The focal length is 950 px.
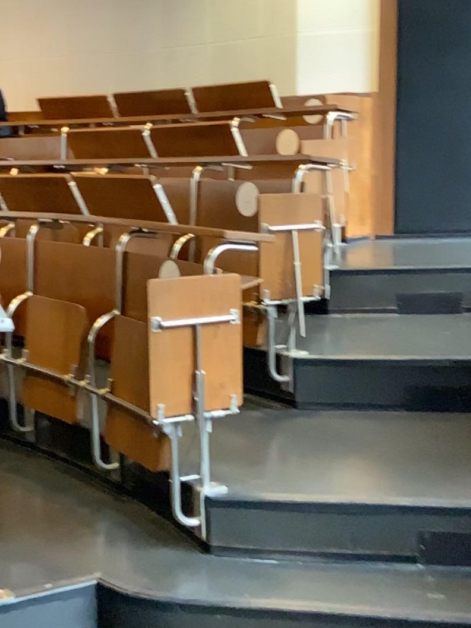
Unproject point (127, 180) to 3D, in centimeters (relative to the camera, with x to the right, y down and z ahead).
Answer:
(-45, -56, 397)

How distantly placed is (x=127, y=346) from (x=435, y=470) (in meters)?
1.15

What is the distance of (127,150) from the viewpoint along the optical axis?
190 inches

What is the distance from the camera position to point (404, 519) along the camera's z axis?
2754 millimetres

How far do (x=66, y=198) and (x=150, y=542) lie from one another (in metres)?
1.65

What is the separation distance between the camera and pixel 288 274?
3.50m

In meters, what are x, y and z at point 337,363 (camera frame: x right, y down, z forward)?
(0.40, 0.20, 3.75)

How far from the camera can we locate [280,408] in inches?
146

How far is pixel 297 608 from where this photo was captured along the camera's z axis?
251 centimetres

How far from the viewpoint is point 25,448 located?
379cm

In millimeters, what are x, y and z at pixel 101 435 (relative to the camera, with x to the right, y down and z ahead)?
(-482, 436, 3396)

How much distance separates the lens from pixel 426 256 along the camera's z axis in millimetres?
5023

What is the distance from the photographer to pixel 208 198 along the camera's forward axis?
3.78m

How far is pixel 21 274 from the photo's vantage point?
12.8 ft
